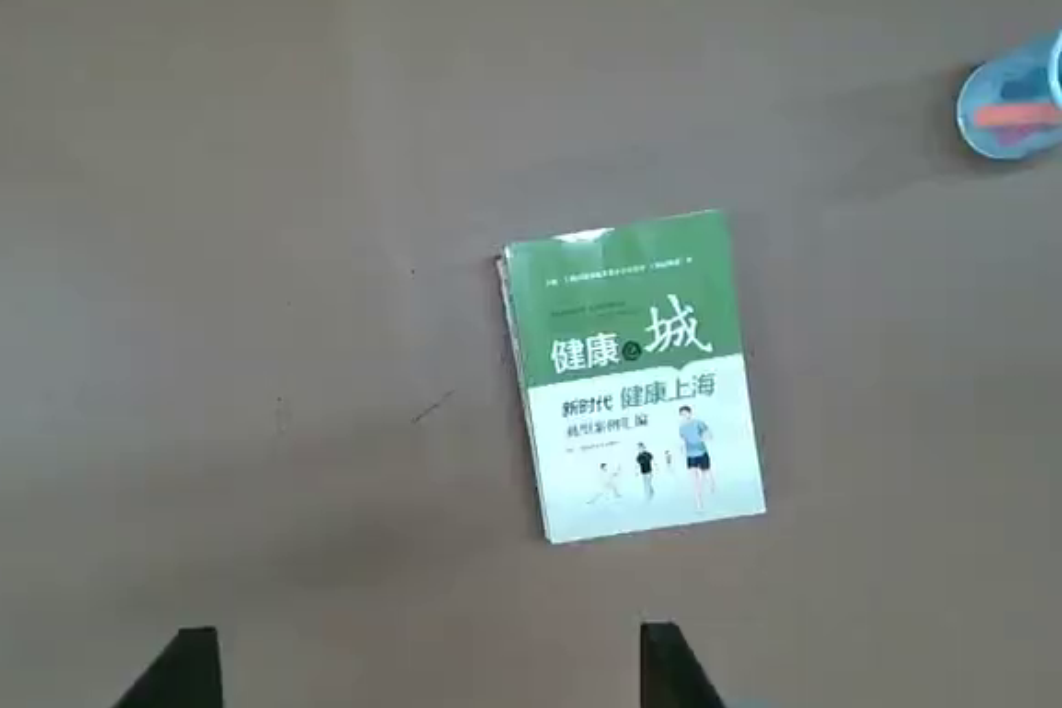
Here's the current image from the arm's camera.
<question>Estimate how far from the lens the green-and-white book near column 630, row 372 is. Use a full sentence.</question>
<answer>The camera depth at the green-and-white book near column 630, row 372 is 0.558m.</answer>
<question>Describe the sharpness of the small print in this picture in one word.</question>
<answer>Blurry</answer>
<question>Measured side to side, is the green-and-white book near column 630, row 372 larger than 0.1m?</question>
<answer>Yep.</answer>
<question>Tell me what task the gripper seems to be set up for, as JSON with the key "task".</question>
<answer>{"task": "reaching for or picking up a book"}</answer>
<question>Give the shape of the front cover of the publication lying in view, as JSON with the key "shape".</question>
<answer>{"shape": "rectangle"}</answer>
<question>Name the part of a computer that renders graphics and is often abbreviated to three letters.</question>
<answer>The GPU (graphics processing unit)</answer>
